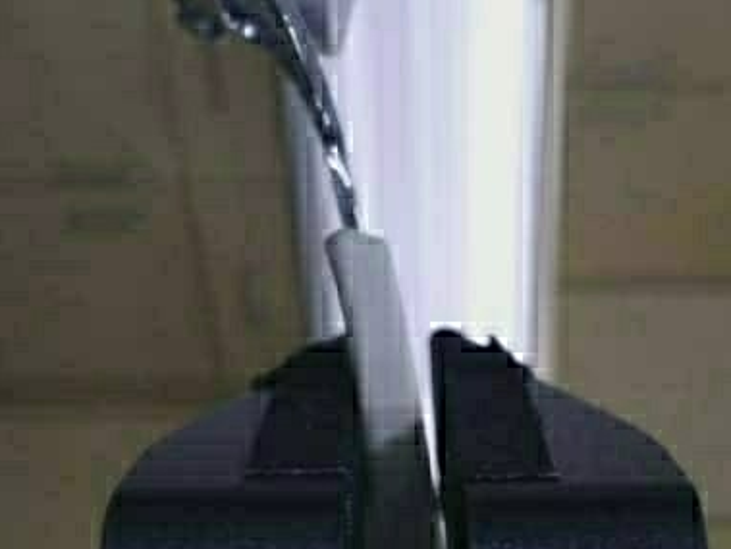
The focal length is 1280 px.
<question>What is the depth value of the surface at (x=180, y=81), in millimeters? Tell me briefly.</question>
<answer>In camera coordinates, the surface at (x=180, y=81) has a depth of 1604 mm.</answer>
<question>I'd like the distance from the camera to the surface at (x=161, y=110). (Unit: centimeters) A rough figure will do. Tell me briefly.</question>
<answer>In this image, the depth of the surface at (x=161, y=110) is roughly 164 cm.</answer>
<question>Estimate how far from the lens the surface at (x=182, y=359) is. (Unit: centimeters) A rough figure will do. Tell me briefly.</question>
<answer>The z-distance from the camera to the surface at (x=182, y=359) is 193 cm.</answer>
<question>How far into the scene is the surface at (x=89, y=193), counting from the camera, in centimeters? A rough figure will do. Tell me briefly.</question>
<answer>The distance from the camera to the surface at (x=89, y=193) is 174 cm.</answer>
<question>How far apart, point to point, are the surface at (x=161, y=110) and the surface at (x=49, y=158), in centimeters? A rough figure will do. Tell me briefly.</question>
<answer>The Euclidean distance from the surface at (x=161, y=110) to the surface at (x=49, y=158) measures 18 cm.</answer>
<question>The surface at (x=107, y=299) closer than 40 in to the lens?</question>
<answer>No</answer>
